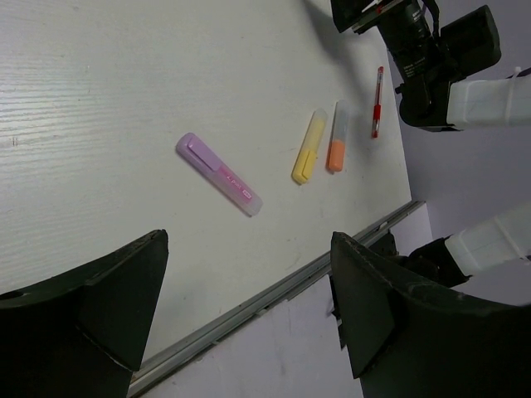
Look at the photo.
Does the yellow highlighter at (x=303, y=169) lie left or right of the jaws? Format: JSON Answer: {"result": "right"}
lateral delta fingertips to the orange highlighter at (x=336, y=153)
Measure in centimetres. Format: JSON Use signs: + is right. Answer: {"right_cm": 11.7}
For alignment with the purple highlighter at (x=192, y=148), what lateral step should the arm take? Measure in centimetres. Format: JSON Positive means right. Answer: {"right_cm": -6.0}
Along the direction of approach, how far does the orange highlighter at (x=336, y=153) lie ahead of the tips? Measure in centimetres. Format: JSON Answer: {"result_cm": 27.8}
